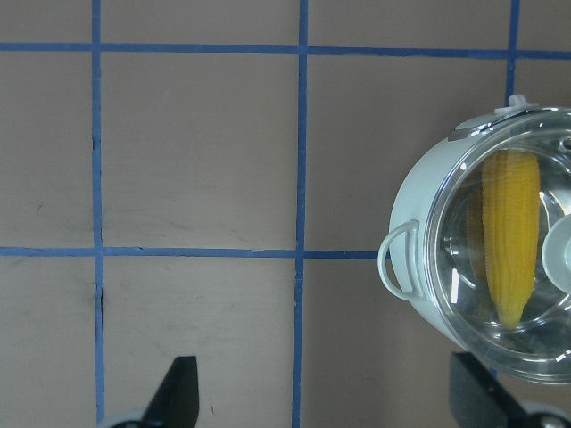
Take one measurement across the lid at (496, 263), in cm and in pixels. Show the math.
True span ~ 22.0 cm
Opposite edges: (496, 120), (496, 367)
Span in the image = 367 - 120 = 247 px
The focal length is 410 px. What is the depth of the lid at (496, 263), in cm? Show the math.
Depth = focal length * true span / span in the image = 410 * 22.0 / 247 = 36.5 cm
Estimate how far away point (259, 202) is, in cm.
48.6
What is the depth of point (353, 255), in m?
0.490
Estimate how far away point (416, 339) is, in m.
0.496
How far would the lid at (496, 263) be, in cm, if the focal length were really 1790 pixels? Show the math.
Depth = focal length * true span / span in the image = 1790 * 22.0 / 247 = 159.4 cm
